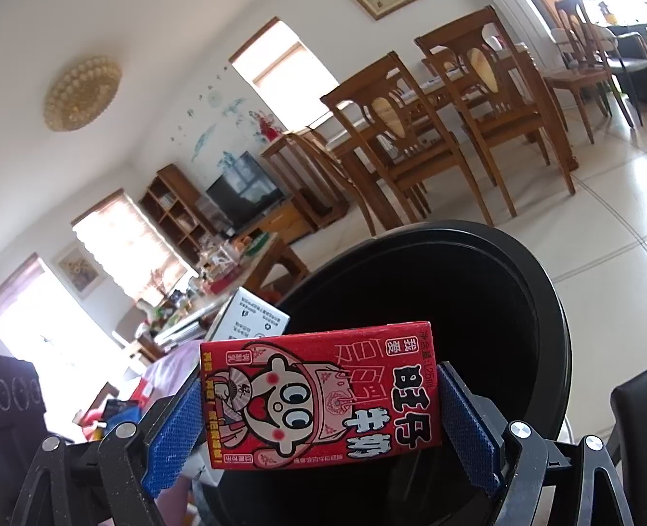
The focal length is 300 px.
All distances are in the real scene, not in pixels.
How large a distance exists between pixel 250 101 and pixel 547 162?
3.25 meters

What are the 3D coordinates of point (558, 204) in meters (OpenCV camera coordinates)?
(1.258, -0.349, 1.213)

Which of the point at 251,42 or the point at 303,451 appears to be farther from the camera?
the point at 251,42

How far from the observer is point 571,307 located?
808 millimetres

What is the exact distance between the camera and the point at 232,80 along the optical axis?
314.3cm

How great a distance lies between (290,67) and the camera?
117.39 inches

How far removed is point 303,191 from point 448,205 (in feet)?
6.25

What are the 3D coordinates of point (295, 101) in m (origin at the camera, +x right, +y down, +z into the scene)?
(-0.329, -1.957, 3.216)

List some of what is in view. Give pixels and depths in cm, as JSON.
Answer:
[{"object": "black bin", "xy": [555, 336], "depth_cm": 10.6}]

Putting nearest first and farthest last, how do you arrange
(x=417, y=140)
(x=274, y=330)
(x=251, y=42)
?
1. (x=274, y=330)
2. (x=417, y=140)
3. (x=251, y=42)

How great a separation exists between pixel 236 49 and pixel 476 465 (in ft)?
13.39

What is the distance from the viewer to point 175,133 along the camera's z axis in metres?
3.71

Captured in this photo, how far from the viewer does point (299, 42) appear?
9.048 feet

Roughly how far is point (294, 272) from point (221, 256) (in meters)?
0.64

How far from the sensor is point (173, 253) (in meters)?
4.33

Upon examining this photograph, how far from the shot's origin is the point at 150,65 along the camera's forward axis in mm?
2396

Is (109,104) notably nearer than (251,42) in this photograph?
Yes

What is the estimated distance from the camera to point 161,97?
3205 mm
